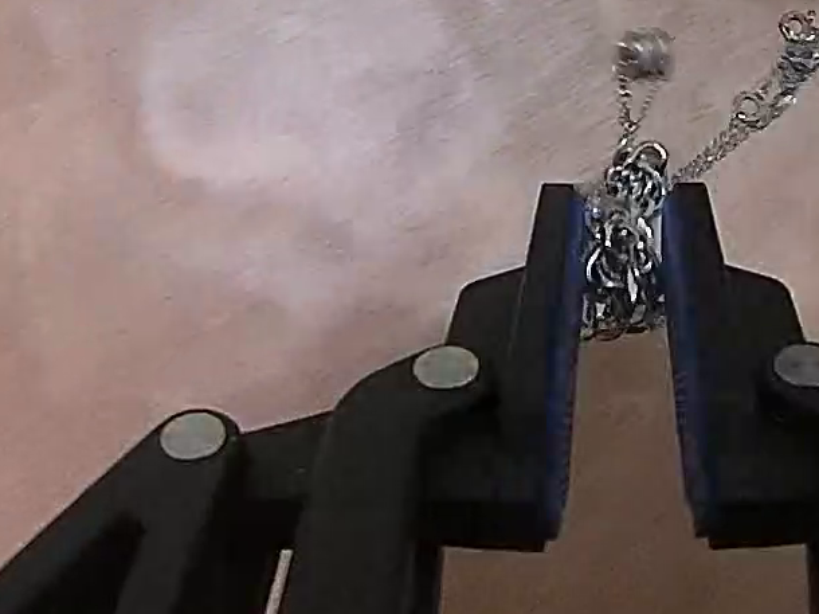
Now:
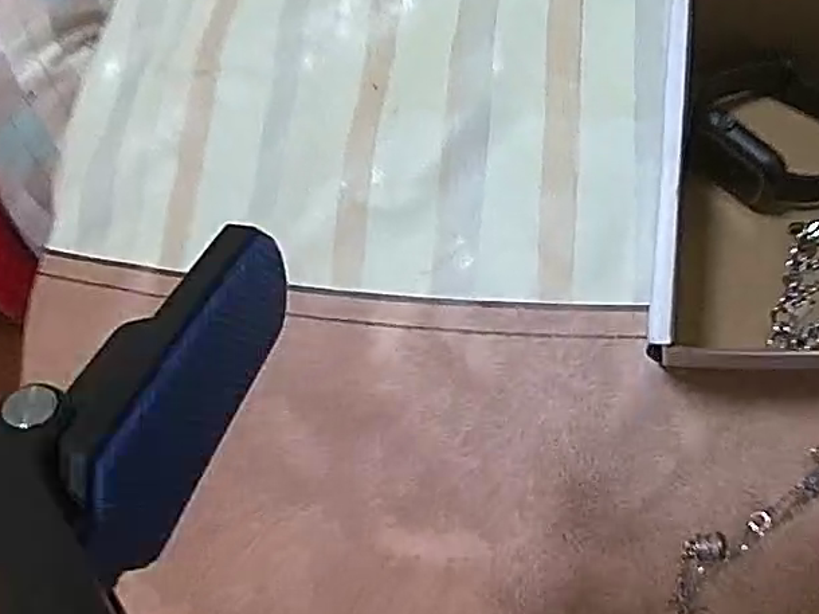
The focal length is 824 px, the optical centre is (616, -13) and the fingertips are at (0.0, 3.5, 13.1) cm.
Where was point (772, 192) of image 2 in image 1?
out of view
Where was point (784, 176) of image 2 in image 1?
out of view
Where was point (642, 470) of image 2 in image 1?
[540, 46]
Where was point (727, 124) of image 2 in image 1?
out of view
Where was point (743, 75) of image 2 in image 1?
out of view
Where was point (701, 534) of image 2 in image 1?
[629, 146]
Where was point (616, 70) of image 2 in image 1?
out of view
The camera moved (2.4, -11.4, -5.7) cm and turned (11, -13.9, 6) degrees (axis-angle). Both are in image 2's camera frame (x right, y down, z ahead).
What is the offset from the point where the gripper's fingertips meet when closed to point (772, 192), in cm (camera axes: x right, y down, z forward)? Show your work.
In image 1: out of view, so can't triangulate
Estimated depth ≈ 28.0 cm
Right of the camera ≈ 5.5 cm
Down from the camera ≈ 7.2 cm
Offset = (right, down, depth) − fingertips = (5.5, 7.2, 28.0) − (0.0, 3.5, 13.1) = (5.5, 3.7, 14.9) cm
Would the fingertips close on that exact spot? no
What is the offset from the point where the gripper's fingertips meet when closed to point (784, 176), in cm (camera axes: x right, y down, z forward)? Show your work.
In image 1: out of view, so can't triangulate
Estimated depth ≈ 27.3 cm
Right of the camera ≈ 5.7 cm
Down from the camera ≈ 6.5 cm
Offset = (right, down, depth) − fingertips = (5.7, 6.5, 27.3) − (0.0, 3.5, 13.1) = (5.7, 3.0, 14.2) cm
Would the fingertips close on that exact spot? no
